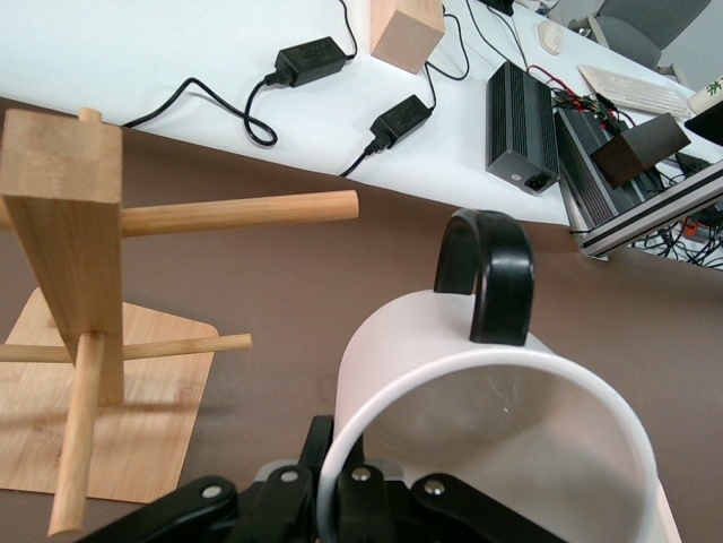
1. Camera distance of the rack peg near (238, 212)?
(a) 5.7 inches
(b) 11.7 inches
a
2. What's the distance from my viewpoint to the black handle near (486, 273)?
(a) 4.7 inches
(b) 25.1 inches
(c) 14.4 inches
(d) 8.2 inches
a
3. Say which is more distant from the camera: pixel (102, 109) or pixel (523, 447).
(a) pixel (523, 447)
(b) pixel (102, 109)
b
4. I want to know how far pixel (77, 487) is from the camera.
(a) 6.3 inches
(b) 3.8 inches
a
